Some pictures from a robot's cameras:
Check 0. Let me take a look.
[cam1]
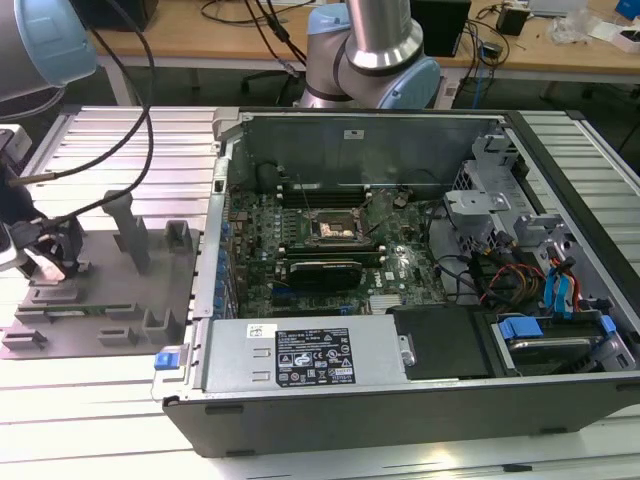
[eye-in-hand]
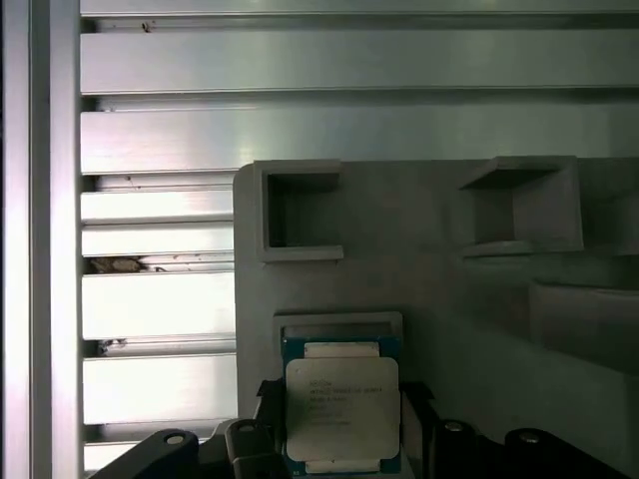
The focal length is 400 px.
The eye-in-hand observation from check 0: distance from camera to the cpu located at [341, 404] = 142 mm
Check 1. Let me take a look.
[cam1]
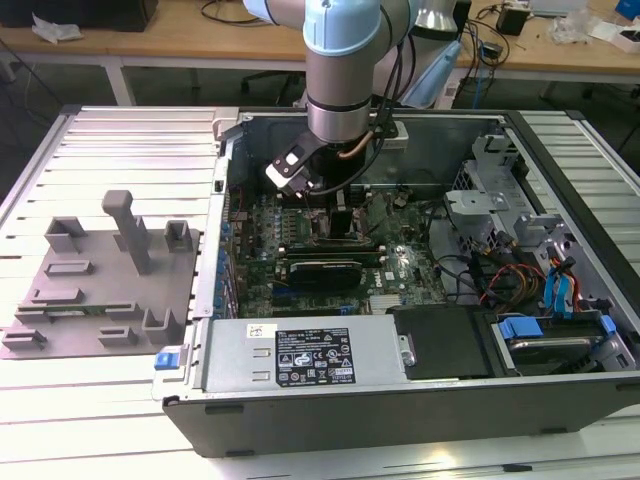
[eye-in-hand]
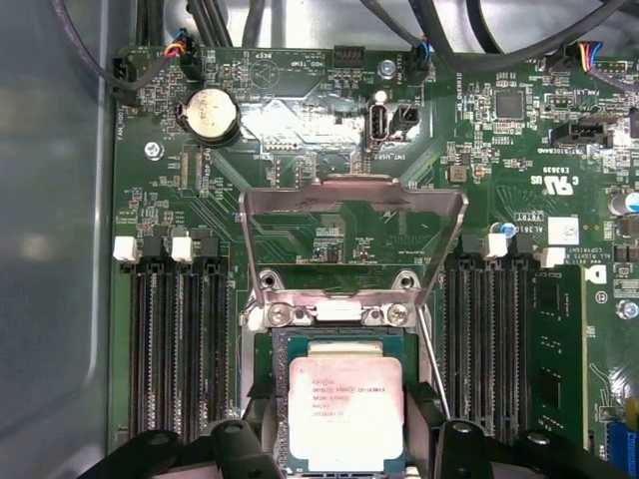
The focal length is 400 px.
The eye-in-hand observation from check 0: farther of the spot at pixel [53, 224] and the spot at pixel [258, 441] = the spot at pixel [53, 224]
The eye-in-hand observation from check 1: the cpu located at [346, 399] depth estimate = 145 mm
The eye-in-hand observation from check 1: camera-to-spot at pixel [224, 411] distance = 157 mm
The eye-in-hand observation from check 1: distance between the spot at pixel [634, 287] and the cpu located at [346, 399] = 130 mm
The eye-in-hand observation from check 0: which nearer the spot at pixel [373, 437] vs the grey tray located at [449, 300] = the spot at pixel [373, 437]
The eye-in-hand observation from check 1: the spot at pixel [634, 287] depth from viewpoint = 165 mm
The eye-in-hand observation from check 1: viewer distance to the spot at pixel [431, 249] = 163 mm
